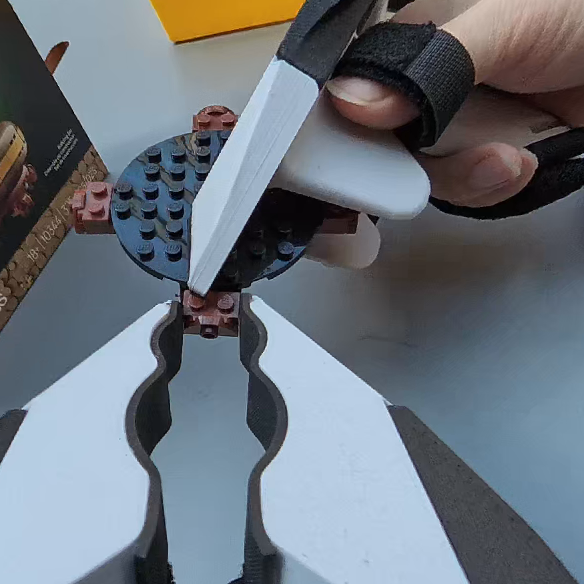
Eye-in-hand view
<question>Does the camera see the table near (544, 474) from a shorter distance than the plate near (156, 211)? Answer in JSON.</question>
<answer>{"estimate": false}</answer>
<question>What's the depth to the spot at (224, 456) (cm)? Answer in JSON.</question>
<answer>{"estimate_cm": 22.3}</answer>
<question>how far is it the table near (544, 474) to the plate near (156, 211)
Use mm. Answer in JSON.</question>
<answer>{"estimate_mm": 160}</answer>
